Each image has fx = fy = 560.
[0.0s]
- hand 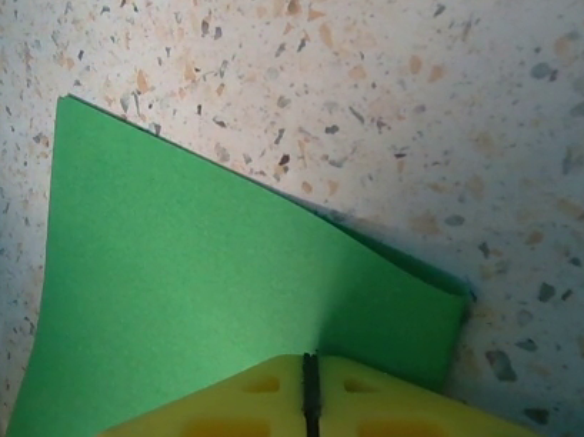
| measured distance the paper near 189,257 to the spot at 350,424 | 0.052 meters |
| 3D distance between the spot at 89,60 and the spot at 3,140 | 0.042 meters |
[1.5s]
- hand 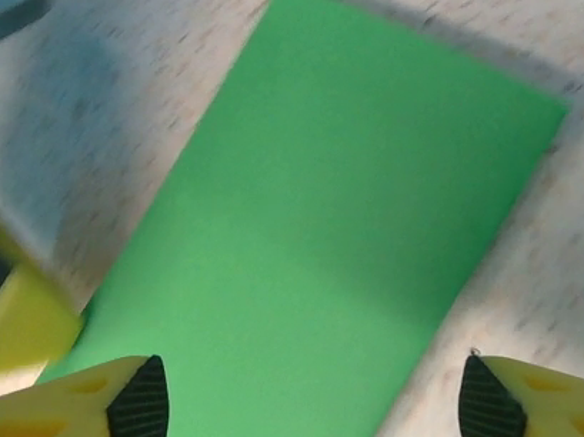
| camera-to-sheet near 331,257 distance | 0.167 meters |
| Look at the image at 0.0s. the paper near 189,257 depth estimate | 0.110 meters |
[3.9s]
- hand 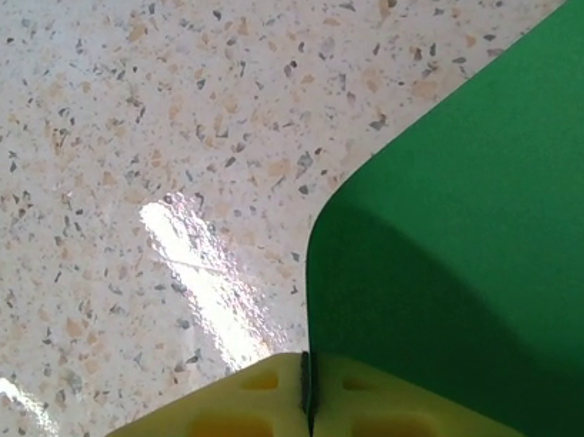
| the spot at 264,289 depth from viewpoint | 0.124 meters |
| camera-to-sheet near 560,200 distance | 0.087 meters |
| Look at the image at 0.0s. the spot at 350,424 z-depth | 0.070 meters |
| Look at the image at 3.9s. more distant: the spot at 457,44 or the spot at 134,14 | the spot at 134,14 |
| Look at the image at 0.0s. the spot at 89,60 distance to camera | 0.117 meters |
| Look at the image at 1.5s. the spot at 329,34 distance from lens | 0.176 meters |
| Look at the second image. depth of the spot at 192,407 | 0.177 meters |
